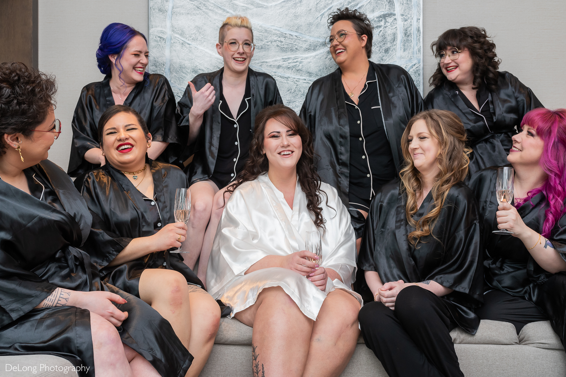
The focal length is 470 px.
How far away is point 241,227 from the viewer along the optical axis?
2475mm

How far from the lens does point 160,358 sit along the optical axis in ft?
5.79

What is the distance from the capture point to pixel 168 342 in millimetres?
1813

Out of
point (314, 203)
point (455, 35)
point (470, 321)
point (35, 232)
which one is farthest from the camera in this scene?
point (455, 35)

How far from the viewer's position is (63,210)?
198 cm

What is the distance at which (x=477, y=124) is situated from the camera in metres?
3.15

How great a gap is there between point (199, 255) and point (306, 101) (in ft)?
4.34

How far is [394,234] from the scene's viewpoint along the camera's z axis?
95.0 inches

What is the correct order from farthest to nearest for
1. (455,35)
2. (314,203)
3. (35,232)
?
(455,35), (314,203), (35,232)

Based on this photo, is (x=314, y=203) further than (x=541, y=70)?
No

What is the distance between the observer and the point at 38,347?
1.61 meters

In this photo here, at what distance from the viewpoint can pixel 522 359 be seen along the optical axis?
211 centimetres

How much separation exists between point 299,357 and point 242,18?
2340 millimetres

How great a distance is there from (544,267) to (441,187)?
612 millimetres

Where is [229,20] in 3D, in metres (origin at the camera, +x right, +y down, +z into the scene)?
(-0.38, -1.17, 3.24)

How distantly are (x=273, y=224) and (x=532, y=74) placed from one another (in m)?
2.56

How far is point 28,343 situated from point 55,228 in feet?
1.41

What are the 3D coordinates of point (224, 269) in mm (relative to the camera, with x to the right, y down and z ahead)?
(-301, 419, 2400)

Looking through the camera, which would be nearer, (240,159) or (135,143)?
(135,143)

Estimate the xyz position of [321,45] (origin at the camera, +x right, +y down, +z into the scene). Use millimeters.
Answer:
(301, -1130, 3662)

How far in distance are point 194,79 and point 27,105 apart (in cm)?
162

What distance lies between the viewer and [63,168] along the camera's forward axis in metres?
3.78

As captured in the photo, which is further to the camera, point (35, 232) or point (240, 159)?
point (240, 159)
